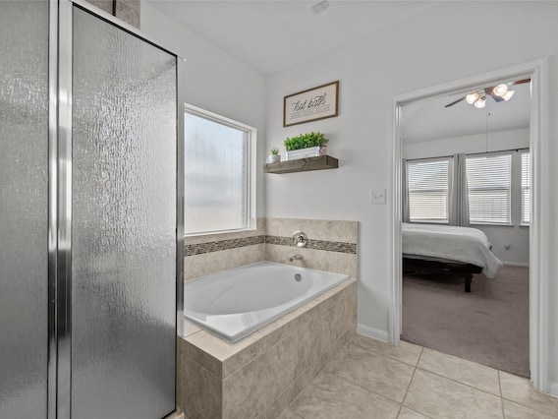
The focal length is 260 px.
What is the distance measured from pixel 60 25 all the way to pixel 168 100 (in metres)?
0.39

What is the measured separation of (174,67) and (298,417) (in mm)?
1828

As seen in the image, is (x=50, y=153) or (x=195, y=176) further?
(x=195, y=176)

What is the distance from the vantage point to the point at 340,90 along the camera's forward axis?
96.8 inches

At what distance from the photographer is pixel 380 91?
2255mm

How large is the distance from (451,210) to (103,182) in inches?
245

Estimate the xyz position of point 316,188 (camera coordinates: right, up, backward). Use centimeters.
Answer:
(37, 21, -261)

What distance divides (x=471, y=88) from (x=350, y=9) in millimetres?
1055

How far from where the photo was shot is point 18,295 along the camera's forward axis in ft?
2.26

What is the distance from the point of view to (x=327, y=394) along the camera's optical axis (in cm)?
159

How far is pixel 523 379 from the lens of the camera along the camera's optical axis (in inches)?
70.1

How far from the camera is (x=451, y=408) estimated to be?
1.51 metres

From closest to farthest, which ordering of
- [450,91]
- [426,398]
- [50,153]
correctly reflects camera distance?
[50,153]
[426,398]
[450,91]

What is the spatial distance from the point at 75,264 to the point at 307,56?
8.72 ft

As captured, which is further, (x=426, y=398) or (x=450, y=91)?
(x=450, y=91)

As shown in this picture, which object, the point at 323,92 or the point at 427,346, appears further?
the point at 323,92

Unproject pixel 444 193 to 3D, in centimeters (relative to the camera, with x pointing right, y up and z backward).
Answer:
(343, 34, -566)

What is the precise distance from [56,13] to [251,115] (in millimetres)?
2120

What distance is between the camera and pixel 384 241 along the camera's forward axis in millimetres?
2227

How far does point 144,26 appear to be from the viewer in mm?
1847

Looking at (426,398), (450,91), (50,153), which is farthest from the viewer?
(450,91)

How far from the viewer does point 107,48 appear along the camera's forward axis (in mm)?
861

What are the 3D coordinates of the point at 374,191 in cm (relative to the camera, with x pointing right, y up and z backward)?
(80, 15, -227)
